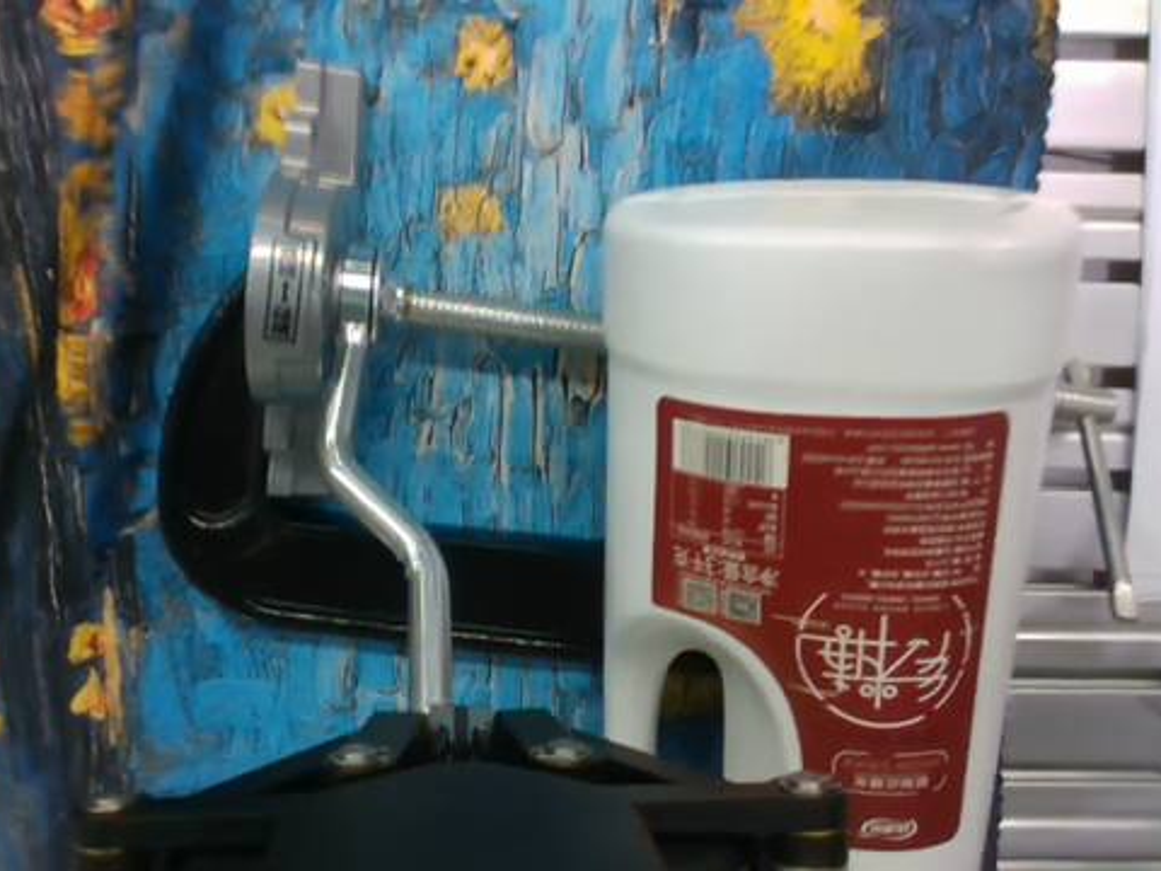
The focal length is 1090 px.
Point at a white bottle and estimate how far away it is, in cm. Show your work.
Position in the image: (838, 313)
Opposite edges: (608, 526), (1029, 526)
Span in pixels = 1029 - 608 = 421 px
True span ~ 11.7 cm
Depth = focal length * true span / span in pixels = 1090 * 11.7 / 421 = 30.3 cm
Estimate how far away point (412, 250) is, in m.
0.40
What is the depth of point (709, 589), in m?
0.32
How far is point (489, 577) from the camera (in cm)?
41.0
